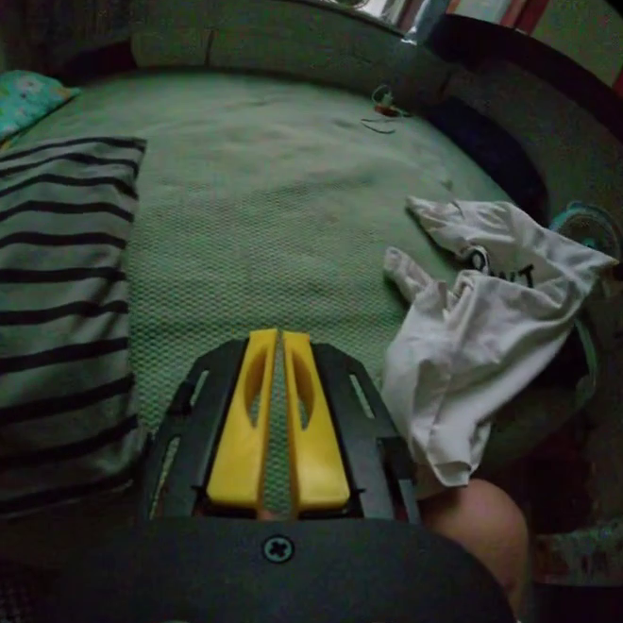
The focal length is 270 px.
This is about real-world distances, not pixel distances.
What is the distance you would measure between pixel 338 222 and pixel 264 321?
0.719 ft

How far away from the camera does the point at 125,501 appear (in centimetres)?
16.0

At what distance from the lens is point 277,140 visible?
527mm

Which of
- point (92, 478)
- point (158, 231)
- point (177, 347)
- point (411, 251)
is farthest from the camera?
point (411, 251)

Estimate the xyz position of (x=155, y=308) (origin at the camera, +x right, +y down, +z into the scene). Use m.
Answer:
(-0.164, -0.007, 0.253)

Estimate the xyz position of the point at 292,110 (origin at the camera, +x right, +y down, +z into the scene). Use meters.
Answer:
(-0.043, -0.622, 0.704)

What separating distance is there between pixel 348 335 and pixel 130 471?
26.7 centimetres

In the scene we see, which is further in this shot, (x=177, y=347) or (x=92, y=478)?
(x=177, y=347)

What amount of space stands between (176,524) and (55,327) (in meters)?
0.192

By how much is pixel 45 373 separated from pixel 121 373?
0.063 meters

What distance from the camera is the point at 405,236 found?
450 millimetres

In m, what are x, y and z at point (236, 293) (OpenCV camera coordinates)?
(-0.084, -0.022, 0.295)

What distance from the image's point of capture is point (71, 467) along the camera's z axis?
0.119 m

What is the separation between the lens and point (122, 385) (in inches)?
6.87

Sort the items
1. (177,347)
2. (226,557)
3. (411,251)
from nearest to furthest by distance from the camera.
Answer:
(226,557)
(177,347)
(411,251)

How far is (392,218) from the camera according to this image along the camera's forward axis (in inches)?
18.47

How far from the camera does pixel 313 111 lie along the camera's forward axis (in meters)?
0.751

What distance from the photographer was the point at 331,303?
1.083 feet

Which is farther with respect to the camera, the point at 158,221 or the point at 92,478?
the point at 158,221

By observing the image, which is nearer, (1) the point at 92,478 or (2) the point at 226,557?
(2) the point at 226,557

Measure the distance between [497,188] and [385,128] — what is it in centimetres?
54.0

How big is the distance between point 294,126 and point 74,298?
0.674m

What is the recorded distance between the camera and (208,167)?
15.79 inches
